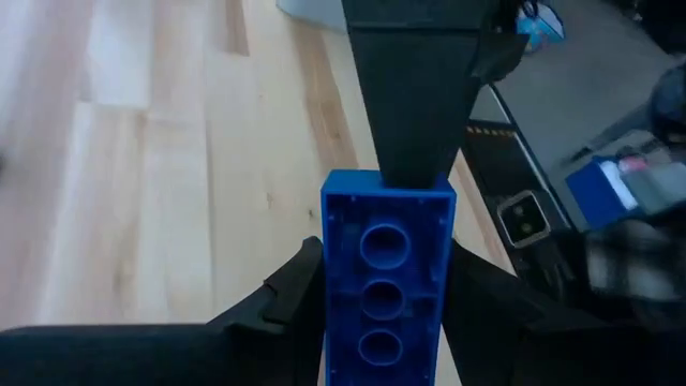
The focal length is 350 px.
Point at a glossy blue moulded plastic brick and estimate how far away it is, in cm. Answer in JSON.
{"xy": [387, 224], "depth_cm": 8.0}
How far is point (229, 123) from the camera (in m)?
0.297
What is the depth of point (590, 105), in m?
2.385
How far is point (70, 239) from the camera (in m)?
0.207
